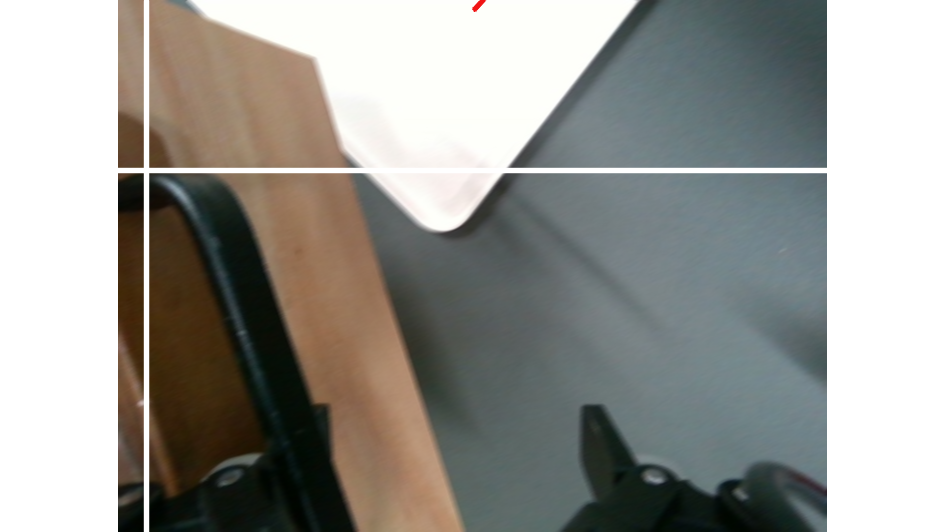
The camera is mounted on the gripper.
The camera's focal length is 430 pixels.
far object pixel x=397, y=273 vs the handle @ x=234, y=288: Pixel x=397, y=273.
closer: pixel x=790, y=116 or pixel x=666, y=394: Pixel x=790, y=116.
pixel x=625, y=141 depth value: 30 cm.
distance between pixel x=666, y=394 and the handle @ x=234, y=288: 33 cm.
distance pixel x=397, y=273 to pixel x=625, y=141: 22 cm.
